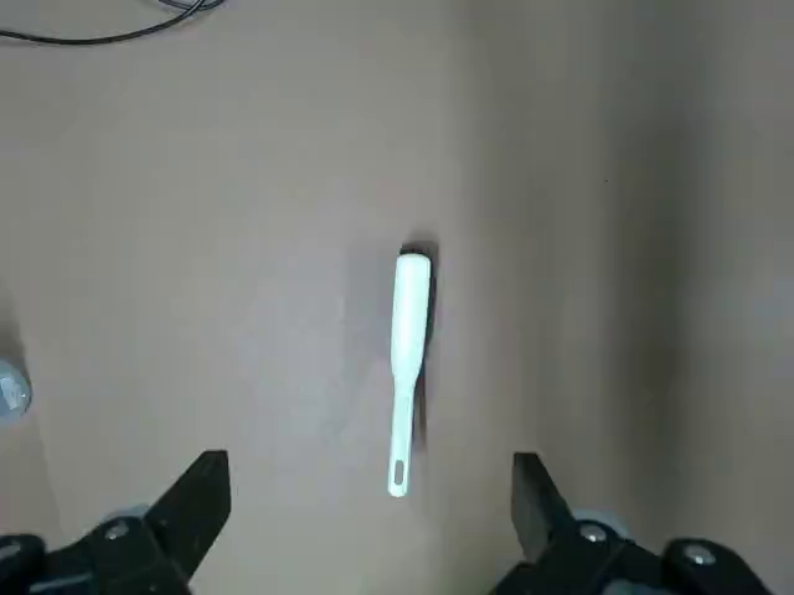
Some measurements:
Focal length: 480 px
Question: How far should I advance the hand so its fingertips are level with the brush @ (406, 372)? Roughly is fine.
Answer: 0.40 meters.

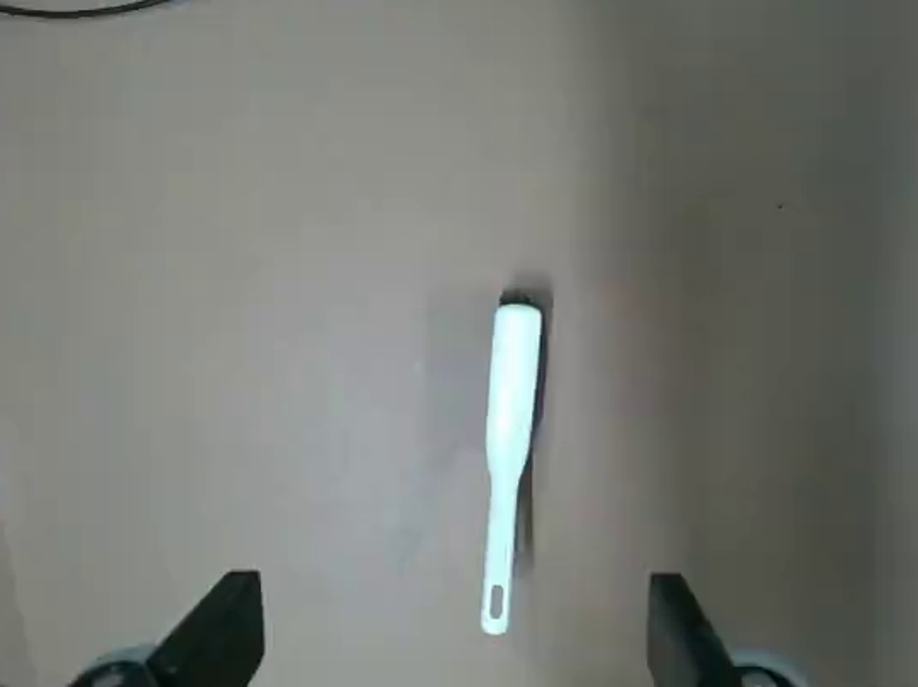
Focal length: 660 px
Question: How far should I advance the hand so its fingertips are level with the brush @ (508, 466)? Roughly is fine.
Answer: 0.40 meters.

